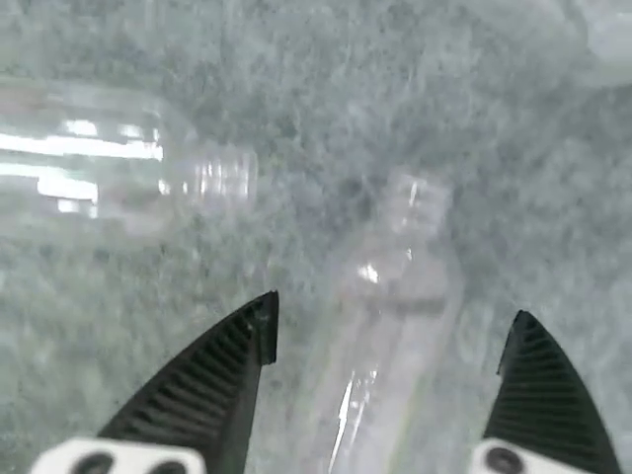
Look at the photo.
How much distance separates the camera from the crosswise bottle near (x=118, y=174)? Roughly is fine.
Looks like 0.15m.
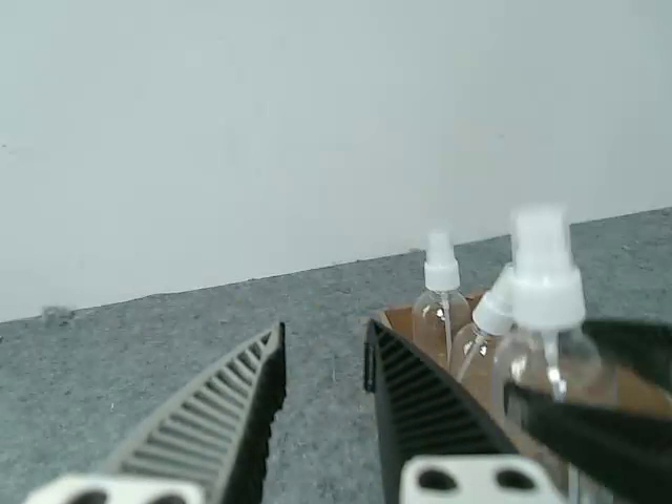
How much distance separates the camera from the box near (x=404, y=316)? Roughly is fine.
Looks like 0.38m.
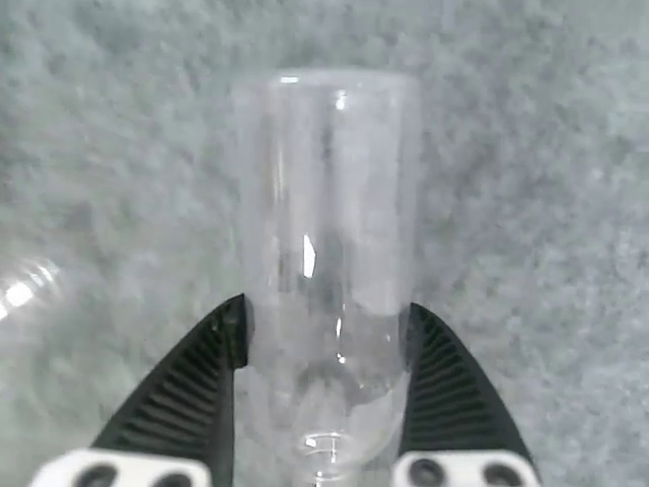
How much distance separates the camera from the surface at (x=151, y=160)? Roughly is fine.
Looks like 0.12m.
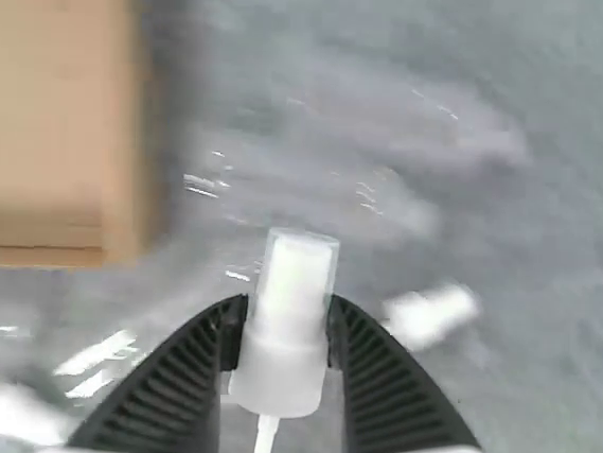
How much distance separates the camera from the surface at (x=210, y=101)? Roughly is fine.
Looks like 0.24m.
